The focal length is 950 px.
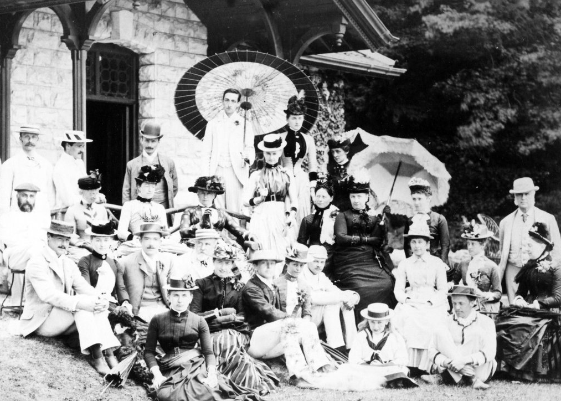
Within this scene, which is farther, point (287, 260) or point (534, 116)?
point (534, 116)

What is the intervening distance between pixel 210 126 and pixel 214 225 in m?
1.23

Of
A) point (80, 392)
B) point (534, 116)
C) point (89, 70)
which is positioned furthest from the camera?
point (534, 116)

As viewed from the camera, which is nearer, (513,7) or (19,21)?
(19,21)

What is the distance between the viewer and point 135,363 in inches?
289

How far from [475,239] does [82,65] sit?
4.04 m

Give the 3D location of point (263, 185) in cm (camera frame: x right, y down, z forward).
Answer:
(-16, -14, 883)

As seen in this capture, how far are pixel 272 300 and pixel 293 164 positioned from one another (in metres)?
2.01

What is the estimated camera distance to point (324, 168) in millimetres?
12368

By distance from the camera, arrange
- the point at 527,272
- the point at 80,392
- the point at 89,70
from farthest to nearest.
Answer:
the point at 89,70 > the point at 527,272 > the point at 80,392

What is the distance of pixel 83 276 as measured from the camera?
7476 mm

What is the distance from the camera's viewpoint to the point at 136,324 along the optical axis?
24.8ft

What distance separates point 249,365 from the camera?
757cm

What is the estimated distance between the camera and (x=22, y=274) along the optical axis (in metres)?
7.99

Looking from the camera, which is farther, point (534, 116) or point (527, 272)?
point (534, 116)

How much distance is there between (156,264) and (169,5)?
4037 millimetres

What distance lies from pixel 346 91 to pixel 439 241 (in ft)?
14.7

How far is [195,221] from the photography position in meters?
8.34

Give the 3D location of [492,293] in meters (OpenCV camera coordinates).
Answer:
(1.93, 0.85, 8.70)

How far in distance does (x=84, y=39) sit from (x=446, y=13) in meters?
4.92

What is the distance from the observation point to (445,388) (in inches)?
315

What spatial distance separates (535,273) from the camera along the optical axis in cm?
865

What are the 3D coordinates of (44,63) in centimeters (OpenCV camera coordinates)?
(-244, -142, 981)
